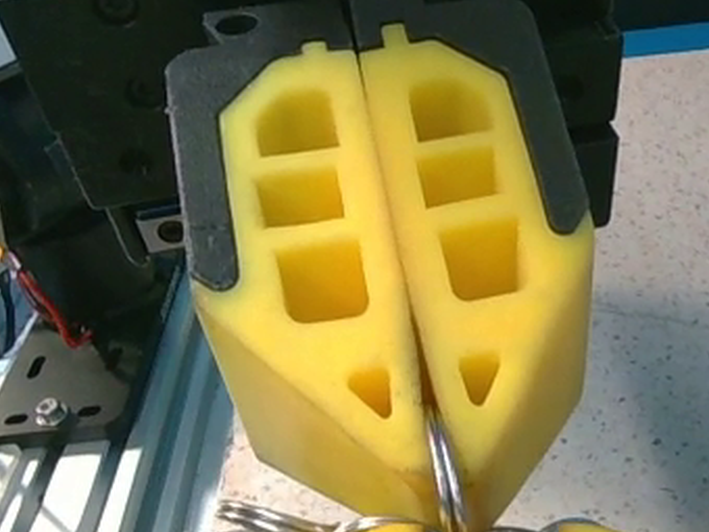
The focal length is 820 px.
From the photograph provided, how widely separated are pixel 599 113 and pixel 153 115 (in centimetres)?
8.2

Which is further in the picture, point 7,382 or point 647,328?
point 7,382

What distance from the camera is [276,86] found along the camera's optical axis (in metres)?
0.114

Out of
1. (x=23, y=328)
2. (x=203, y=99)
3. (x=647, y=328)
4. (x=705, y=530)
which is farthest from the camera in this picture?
(x=23, y=328)

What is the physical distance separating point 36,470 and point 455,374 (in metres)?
0.347

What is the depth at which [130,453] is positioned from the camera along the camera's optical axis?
0.393 meters

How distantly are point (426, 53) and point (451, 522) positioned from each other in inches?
2.50

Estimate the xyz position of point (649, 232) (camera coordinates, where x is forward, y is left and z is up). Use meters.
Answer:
(0.450, -0.169, 0.019)

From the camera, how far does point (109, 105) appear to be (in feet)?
0.464

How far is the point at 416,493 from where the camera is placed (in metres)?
0.091

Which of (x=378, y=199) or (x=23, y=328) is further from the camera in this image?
(x=23, y=328)

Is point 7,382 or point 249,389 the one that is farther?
point 7,382

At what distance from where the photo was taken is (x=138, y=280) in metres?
0.443

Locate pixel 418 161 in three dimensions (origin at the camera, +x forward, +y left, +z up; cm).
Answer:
(10.7, -0.8, 1.4)

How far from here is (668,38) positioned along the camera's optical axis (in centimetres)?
66.2

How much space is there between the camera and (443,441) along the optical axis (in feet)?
0.297

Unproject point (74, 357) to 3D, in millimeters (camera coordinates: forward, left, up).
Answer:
(437, 140, -46)

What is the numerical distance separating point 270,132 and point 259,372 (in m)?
0.033

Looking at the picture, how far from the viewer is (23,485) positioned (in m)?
0.388

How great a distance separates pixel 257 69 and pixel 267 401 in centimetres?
4.6

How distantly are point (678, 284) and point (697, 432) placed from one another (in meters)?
0.100

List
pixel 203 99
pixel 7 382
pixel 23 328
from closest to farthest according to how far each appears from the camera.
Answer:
pixel 203 99
pixel 7 382
pixel 23 328

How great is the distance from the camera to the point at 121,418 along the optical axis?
0.401 m
